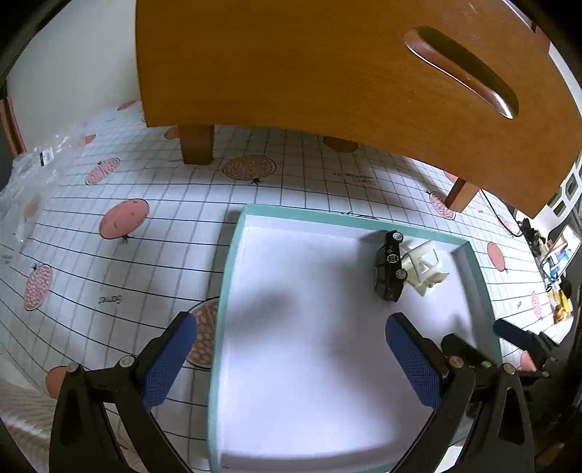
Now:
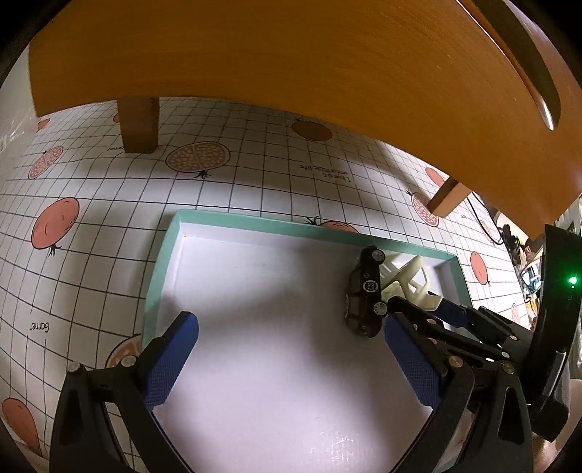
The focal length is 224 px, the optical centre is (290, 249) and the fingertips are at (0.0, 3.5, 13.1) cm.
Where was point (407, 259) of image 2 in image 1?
[421, 242]
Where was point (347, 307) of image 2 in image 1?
[376, 277]
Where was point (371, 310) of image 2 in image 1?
[394, 276]
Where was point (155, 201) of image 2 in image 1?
[219, 201]
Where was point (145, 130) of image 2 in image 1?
[204, 146]
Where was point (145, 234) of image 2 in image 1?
[214, 225]
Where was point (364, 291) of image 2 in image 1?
[388, 262]
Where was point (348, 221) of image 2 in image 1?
[375, 215]
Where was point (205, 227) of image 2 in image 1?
[265, 219]
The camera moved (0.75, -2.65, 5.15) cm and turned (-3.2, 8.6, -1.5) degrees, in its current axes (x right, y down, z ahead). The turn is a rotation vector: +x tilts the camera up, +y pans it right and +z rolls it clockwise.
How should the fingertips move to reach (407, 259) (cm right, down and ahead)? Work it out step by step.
Same point in image 1: (421, 242)
Lens distortion: too large to triangulate
Estimated depth ≈ 20.7 cm
Right of the camera ≈ 12.0 cm
Down from the camera ≈ 1.0 cm
From the fingertips = (right, down, depth) - fingertips = (12.0, 1.0, 20.7) - (0.0, 3.5, 13.1) = (12.0, -2.5, 7.6) cm
Would the fingertips close on that exact spot? no
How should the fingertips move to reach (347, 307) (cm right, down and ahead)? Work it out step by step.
Same point in image 1: (376, 277)
Lens distortion: small
Corrected for the turn = (376, 277) rotated by (3.2, -8.6, 1.5) degrees = (338, 265)
Shift in y = 265 - 307 = -42 px
Pixels from centre = 265 - 249 = 16 px
Depth = (focal length * move down - pixels from centre * move ahead) / shift = (224 * (-2.65) - 16 * 5.15) / (-42) = (-593.6 - 82.4) / (-42) = -676 / (-42) = 16.1 cm
Right of the camera ≈ 4.3 cm
Down from the camera ≈ 4.3 cm
From the fingertips = (right, down, depth) - fingertips = (4.3, 4.3, 16.1) - (0.0, 3.5, 13.1) = (4.3, 0.8, 3.0) cm
Would the fingertips close on that exact spot? no
